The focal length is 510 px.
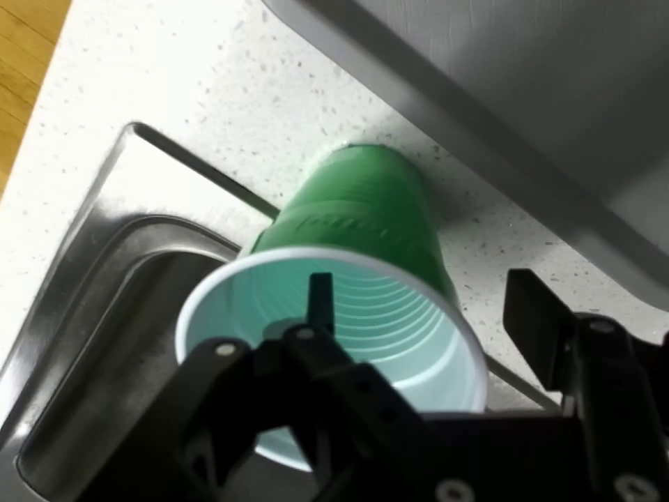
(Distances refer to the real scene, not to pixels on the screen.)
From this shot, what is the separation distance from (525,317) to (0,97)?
1.354m

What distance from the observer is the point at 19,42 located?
108.1cm

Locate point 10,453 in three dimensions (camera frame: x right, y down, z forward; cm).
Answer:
(-27.3, 17.0, 42.7)

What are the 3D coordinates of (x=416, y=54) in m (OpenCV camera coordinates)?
(0.033, -0.079, 0.205)

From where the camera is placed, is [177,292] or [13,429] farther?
[13,429]

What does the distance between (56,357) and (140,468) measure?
309mm

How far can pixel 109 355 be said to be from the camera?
0.357 meters

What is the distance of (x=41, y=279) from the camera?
1.010 ft

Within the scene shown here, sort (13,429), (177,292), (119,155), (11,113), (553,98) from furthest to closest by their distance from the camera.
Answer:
(11,113) > (13,429) > (177,292) > (119,155) > (553,98)

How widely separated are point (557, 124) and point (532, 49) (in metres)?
0.033

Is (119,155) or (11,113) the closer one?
(119,155)

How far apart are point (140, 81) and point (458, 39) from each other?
0.141 metres

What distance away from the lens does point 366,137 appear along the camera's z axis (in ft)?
0.756

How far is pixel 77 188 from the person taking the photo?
0.878 ft

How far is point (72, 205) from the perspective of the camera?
0.274 m

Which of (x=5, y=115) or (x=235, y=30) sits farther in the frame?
(x=5, y=115)

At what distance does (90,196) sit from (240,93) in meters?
0.104

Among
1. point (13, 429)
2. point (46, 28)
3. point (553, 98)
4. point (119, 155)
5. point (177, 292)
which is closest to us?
point (553, 98)

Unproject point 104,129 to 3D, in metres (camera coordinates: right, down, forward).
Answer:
(-0.112, -0.059, 0.246)

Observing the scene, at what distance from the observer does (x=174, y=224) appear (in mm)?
270

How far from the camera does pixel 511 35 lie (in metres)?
0.198

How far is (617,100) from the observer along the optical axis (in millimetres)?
204

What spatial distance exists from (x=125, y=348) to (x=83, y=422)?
11.5 centimetres
